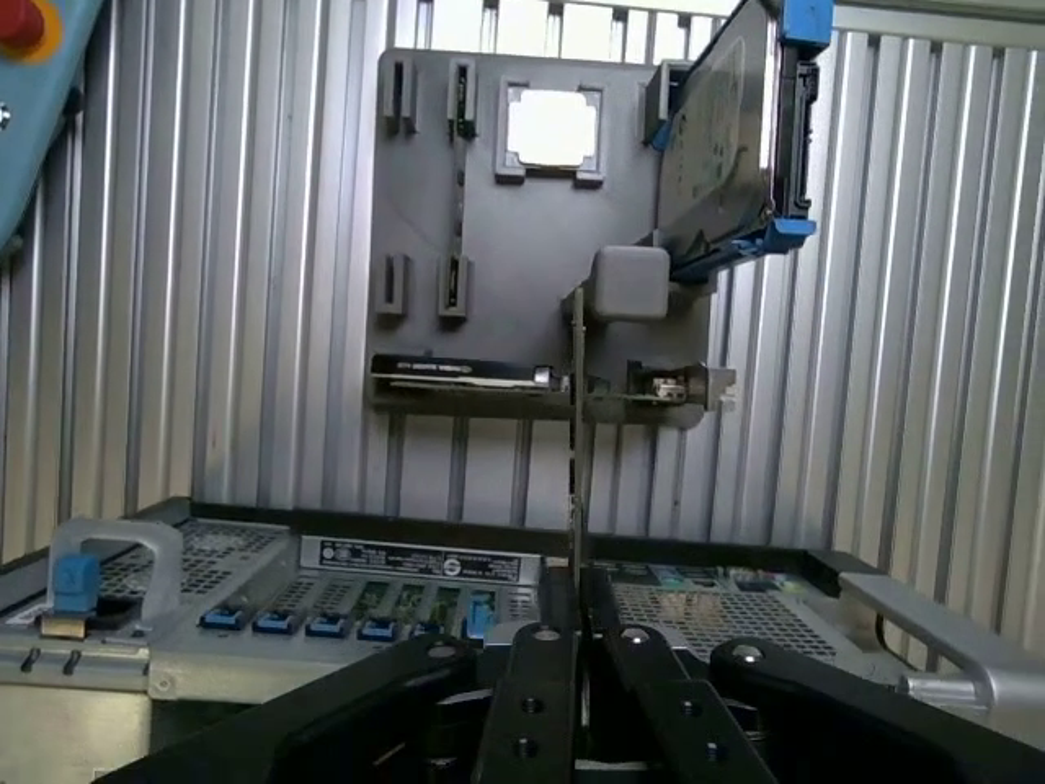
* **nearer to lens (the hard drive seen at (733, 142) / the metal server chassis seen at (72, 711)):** the metal server chassis
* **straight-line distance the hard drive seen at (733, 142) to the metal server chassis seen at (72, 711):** 337 mm
